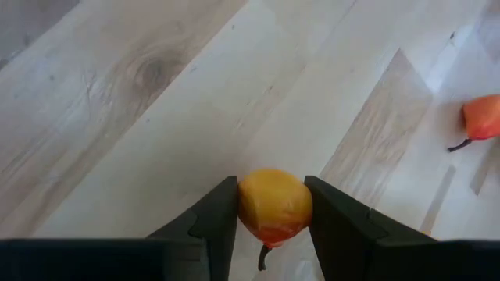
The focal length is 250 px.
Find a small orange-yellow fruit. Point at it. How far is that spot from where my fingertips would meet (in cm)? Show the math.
Where the fingertips would meet: at (275, 187), depth ≈ 11.0 cm
Small orange-yellow fruit: at (273, 204), depth ≈ 8.8 cm
Forward = object depth - fingertip depth = 8.8 - 11.0 = -2.2 cm
Right of the fingertips ≈ -0.2 cm
Down from the fingertips ≈ 0.2 cm
Distance = √(forward² + right² + down²) = √((-2.2)² + (-0.2)² + 0.2²) = 2.2 cm
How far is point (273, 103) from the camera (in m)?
0.128
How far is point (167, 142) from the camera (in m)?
0.109
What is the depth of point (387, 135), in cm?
15.9
